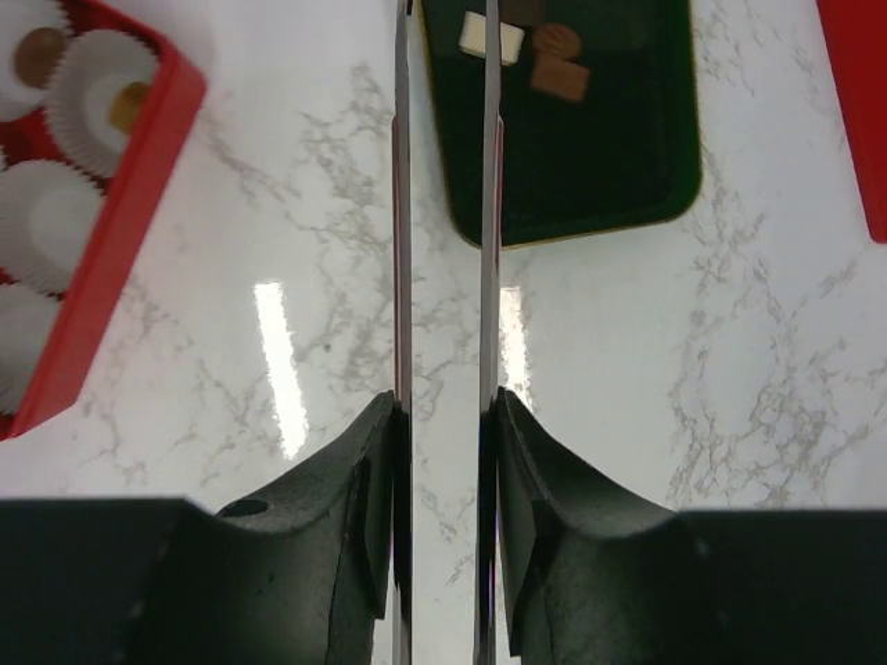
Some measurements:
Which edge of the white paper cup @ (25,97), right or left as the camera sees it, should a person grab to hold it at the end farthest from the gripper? Left
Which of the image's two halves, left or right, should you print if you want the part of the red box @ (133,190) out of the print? Right
